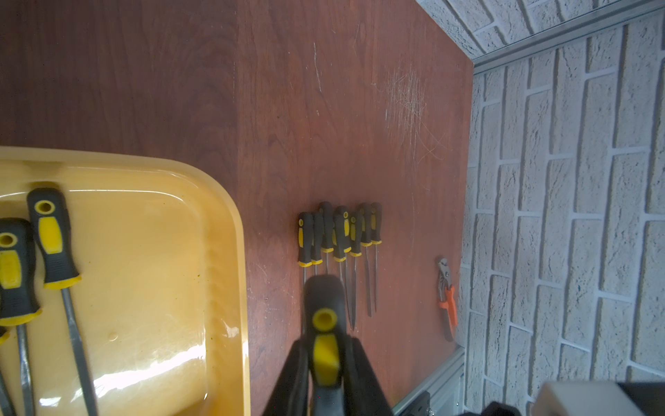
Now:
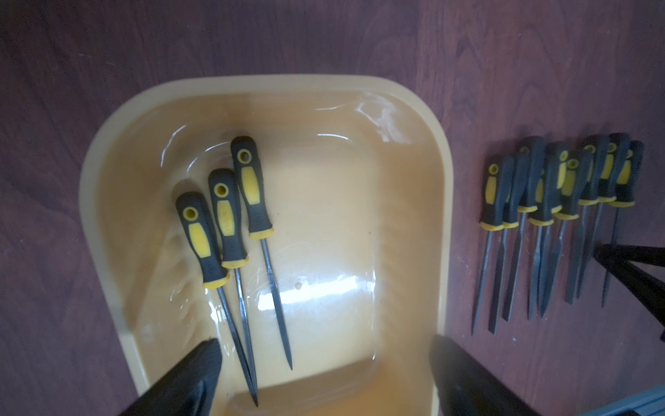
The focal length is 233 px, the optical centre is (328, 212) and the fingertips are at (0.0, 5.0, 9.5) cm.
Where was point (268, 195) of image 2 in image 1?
[78, 243]
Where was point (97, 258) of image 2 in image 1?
out of view
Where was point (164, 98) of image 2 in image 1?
out of view
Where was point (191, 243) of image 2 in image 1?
out of view
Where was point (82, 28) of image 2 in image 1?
out of view
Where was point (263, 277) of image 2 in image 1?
[63, 330]
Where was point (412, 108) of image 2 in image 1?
[211, 188]
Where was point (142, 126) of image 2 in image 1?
out of view
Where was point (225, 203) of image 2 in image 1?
[11, 253]
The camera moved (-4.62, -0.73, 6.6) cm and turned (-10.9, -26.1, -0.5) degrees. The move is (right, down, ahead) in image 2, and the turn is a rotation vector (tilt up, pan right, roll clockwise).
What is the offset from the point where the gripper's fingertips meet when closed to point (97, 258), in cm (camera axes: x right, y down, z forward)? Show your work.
In image 1: out of view, so can't triangulate
Depth by eye ≈ 9.3 cm
Right of the camera = (x - centre x) * depth / focal length = (97 - 328) * 9.3 / 233 = -9.2 cm
Down from the camera = (y - centre y) * depth / focal length = (258 - 212) * 9.3 / 233 = 1.8 cm
From the fingertips = (right, down, depth) - fingertips = (-9.2, 1.8, 9.3) - (0.0, 5.0, 9.5) = (-9.2, -3.2, -0.2) cm
If I closed now, would that point be between the fingertips? no
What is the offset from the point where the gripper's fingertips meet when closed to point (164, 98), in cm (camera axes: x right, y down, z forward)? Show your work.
In image 1: out of view, so can't triangulate
Depth by eye ≈ 8.4 cm
Right of the camera ≈ -5.9 cm
Down from the camera ≈ -3.9 cm
From the fingertips = (right, down, depth) - fingertips = (-5.9, -3.9, 8.4) - (0.0, 5.0, 9.5) = (-5.9, -8.9, -1.1) cm
If I closed now, would that point be between the fingertips? no
